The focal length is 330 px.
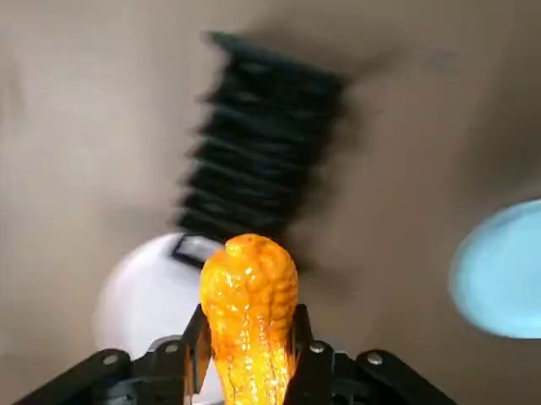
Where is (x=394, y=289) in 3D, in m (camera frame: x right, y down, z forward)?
(0.157, 0.110, 0.418)

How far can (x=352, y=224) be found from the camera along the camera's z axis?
390 millimetres

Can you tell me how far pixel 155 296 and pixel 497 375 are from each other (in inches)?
18.46

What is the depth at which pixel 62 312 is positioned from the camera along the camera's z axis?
0.517 m

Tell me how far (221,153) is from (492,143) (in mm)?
279

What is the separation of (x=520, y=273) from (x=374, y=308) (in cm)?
17.3

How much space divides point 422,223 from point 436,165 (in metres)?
0.069

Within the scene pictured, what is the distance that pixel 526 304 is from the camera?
0.393 m

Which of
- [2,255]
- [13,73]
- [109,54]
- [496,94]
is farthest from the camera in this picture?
[2,255]

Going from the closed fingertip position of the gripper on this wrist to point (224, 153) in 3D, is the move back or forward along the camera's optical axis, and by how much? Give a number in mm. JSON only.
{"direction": "forward", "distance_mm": 189}

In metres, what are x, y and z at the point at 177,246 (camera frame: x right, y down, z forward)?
(-0.104, 0.047, 0.361)

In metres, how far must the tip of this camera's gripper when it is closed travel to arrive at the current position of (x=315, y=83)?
0.210

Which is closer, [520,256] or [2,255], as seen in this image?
[520,256]

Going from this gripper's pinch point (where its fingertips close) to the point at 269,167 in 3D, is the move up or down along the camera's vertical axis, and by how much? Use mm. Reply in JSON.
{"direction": "up", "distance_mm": 92}

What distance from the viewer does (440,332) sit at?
434mm

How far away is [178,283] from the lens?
0.375 meters

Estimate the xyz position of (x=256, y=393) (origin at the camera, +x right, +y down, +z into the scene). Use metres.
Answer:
(-0.006, 0.076, 0.129)

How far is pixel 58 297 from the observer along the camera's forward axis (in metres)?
0.504

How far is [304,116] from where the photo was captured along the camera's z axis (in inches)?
12.61

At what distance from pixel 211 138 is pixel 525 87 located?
30.9 cm

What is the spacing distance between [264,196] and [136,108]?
0.582ft

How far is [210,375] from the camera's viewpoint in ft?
1.062

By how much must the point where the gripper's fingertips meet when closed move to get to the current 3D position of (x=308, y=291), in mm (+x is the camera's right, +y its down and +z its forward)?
(57, 62, 281)

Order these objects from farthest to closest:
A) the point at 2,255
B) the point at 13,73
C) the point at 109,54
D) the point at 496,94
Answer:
the point at 2,255
the point at 13,73
the point at 109,54
the point at 496,94

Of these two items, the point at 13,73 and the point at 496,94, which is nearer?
the point at 496,94

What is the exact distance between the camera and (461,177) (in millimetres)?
351
